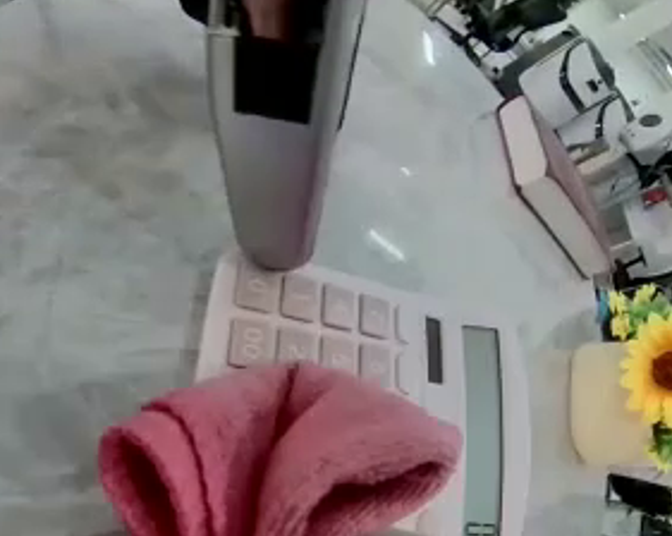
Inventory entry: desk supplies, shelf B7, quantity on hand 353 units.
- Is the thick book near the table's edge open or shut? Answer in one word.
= Shut
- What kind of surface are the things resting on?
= They are on a smooth, shiny grey and white tabletop with a marbled look.
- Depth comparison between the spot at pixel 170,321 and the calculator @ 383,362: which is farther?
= calculator @ 383,362
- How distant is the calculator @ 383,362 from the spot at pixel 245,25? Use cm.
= 12.0
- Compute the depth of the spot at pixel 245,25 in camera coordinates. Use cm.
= 6.8
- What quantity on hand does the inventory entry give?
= 353 units
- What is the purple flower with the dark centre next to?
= The flower with the dark centre is yellow, not purple, and it is next to a cream-coloured pot or holder.
